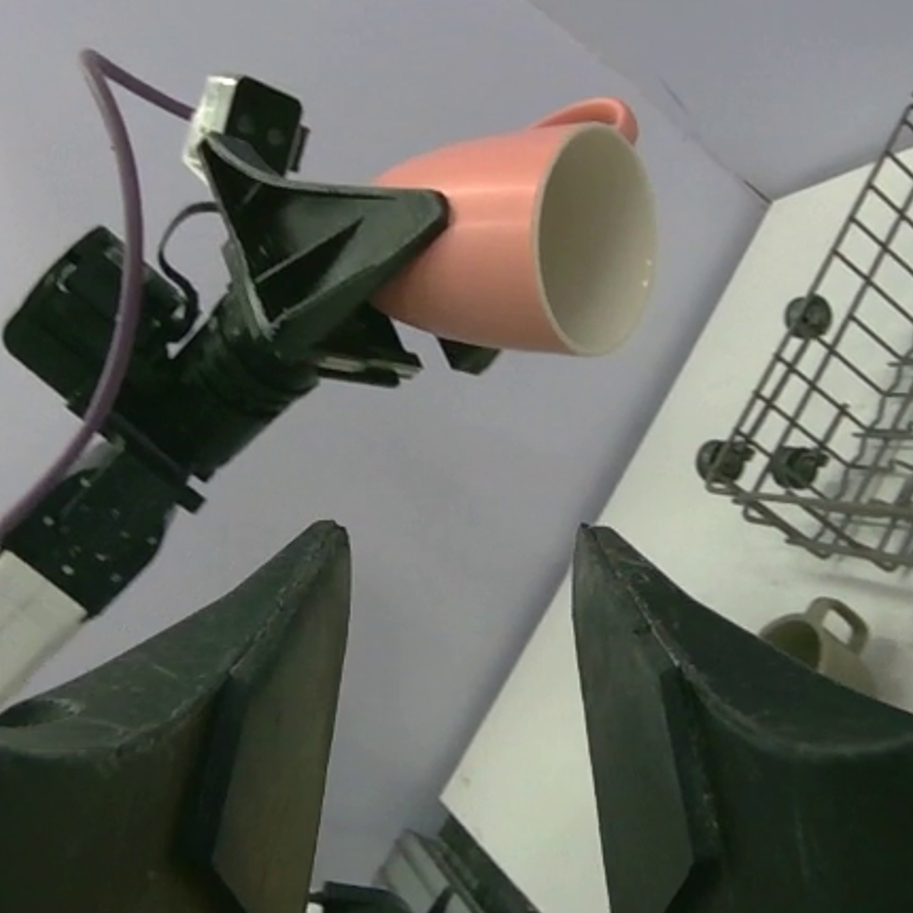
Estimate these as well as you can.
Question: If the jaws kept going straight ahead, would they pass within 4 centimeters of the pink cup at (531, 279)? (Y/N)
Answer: N.

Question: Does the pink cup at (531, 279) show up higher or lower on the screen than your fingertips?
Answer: Higher.

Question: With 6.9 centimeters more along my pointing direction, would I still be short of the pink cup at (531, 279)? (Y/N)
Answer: Y.

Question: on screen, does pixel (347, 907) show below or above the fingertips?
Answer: Below.

